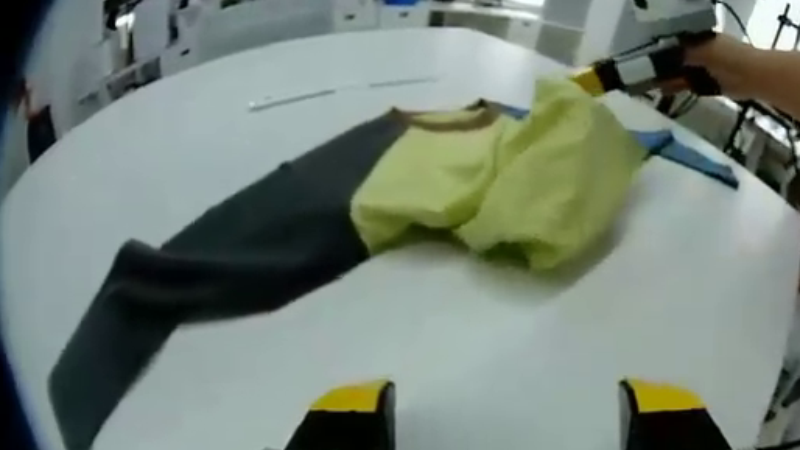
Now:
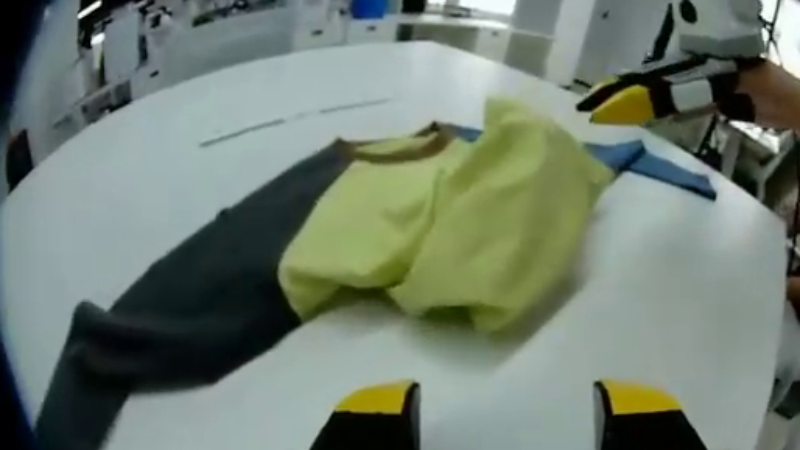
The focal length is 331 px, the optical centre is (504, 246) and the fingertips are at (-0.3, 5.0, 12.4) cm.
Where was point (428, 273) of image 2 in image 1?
[493, 216]
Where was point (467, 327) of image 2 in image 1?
[523, 266]
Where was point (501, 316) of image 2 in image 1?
[556, 255]
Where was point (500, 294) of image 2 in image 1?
[556, 235]
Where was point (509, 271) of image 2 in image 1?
[565, 217]
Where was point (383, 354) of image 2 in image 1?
[446, 287]
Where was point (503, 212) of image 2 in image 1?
[557, 170]
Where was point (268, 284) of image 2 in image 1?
[338, 223]
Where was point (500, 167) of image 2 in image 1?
[553, 133]
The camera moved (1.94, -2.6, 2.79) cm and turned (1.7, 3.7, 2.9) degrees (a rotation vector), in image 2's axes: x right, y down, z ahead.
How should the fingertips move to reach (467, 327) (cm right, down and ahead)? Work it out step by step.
In image 1: (523, 266)
Lens distortion: small
Without the rotation = (523, 266) rotated by (-1.7, -3.7, -2.9) degrees = (503, 275)
Disparity in y = 275 - 327 = -52 px
Pixels from centre = 275 - 246 = 29 px
Depth = (focal length * move down - pixels from centre * move ahead) / disparity = (331 * (-2.6) - 29 * 2.79) / (-52) = (-860.6 - 80.91) / (-52) = -941.51 / (-52) = 18.1 cm
Right of the camera ~ -2.1 cm
Down from the camera ~ 4.6 cm
From the fingertips = (right, down, depth) - fingertips = (-2.1, 4.6, 18.1) - (-0.3, 5.0, 12.4) = (-1.8, -0.4, 5.7) cm
Between the fingers? no
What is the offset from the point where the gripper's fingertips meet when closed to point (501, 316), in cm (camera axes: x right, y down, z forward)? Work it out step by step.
In image 1: (556, 255)
Lens distortion: small
Without the rotation = (556, 255) rotated by (-1.7, -3.7, -2.9) degrees = (535, 263)
Disparity in y = 263 - 316 = -53 px
Pixels from centre = 263 - 246 = 17 px
Depth = (focal length * move down - pixels from centre * move ahead) / disparity = (331 * (-2.6) - 17 * 2.79) / (-53) = (-860.6 - 47.43) / (-53) = -908.03 / (-53) = 17.1 cm
Right of the camera = (x - centre x) * depth / focal length = (501 - 504) * 17.1 / 331 = -0.2 cm
Down from the camera = (y - centre y) * depth / focal length = (316 - 246) * 17.1 / 331 = 3.6 cm
From the fingertips = (right, down, depth) - fingertips = (-0.2, 3.6, 17.1) - (-0.3, 5.0, 12.4) = (0.1, -1.4, 4.7) cm
Between the fingers? no
